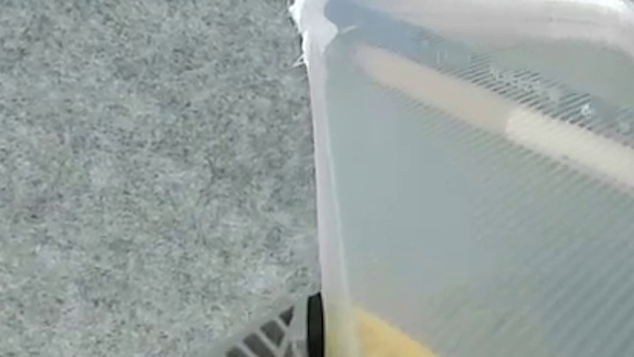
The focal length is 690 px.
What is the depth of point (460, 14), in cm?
24.4
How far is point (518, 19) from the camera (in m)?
0.246
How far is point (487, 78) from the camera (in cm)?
24.7
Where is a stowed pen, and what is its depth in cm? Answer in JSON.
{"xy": [620, 146], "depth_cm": 25.1}
